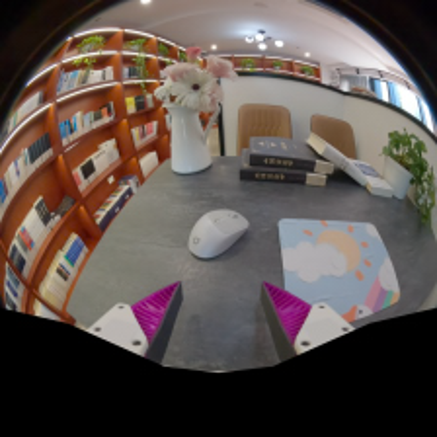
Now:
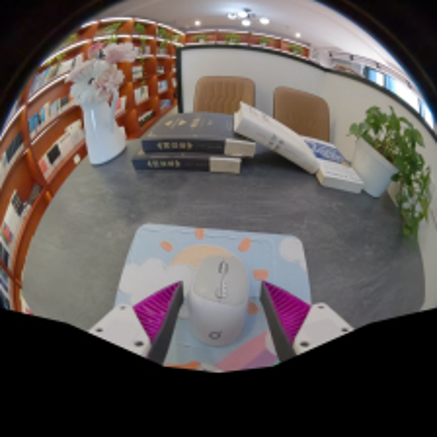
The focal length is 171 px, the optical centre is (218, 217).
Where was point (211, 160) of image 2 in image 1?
[307, 176]
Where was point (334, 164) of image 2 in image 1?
[374, 178]
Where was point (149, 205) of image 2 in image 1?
[275, 206]
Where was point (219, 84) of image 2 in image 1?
[259, 112]
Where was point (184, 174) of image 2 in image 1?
[288, 185]
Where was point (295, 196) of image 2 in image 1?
[360, 200]
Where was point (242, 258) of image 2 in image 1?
[353, 236]
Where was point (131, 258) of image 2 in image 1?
[284, 244]
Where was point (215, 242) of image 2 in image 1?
[335, 228]
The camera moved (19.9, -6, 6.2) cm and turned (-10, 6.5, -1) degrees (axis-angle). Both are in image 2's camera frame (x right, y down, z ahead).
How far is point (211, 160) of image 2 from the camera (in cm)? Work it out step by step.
Match in image 1: (307, 176)
Lens distortion: too large to triangulate
Depth ≈ 32.2 cm
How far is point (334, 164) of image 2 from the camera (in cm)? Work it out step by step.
Match in image 1: (374, 178)
Lens distortion: too large to triangulate
Depth ≈ 34.2 cm
